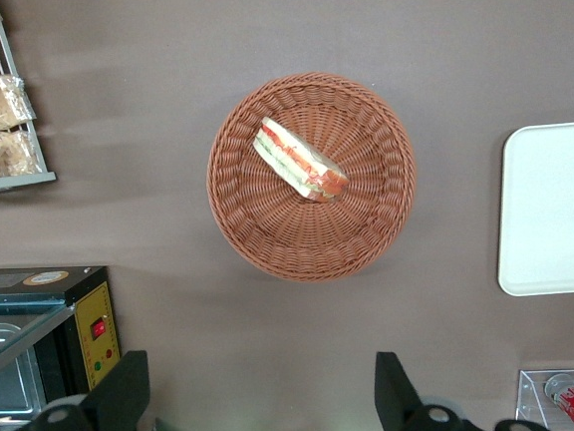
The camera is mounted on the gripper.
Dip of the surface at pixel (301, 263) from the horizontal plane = 52 deg
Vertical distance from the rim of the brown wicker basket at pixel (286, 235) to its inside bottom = 5 centimetres
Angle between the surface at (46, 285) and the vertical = 1 deg
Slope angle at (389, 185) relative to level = 58 deg
